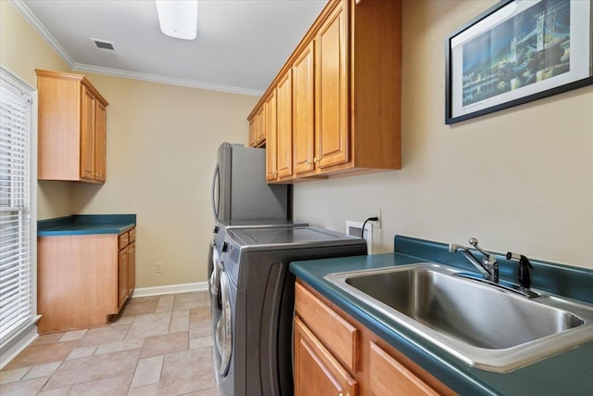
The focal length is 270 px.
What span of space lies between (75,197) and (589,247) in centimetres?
416

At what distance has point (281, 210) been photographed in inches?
123

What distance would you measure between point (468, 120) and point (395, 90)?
46cm

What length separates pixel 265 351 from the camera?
139cm

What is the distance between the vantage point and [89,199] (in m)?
3.21

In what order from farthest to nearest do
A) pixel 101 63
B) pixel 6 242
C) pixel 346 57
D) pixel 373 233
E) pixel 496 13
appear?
pixel 101 63
pixel 6 242
pixel 373 233
pixel 346 57
pixel 496 13

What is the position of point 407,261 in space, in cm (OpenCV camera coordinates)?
(55, 31, 136)

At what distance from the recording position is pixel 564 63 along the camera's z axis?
2.87 ft

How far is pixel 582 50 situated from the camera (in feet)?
2.73

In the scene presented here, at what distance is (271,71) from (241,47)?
0.61 meters

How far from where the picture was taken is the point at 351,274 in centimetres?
114

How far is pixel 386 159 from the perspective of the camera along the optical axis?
4.90ft

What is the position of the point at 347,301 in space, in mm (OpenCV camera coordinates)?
(159, 321, 847)

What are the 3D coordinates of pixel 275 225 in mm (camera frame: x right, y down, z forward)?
(-181, 241, 2371)

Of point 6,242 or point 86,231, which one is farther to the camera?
point 86,231

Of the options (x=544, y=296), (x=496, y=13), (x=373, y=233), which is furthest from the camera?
(x=373, y=233)

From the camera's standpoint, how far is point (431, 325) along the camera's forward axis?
3.77 ft

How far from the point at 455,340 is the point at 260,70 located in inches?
131

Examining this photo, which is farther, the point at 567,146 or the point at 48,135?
the point at 48,135

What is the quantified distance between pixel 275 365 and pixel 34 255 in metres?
2.45

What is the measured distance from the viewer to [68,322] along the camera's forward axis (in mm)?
2535

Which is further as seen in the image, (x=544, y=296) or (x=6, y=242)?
(x=6, y=242)

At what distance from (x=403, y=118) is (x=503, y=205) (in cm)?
69
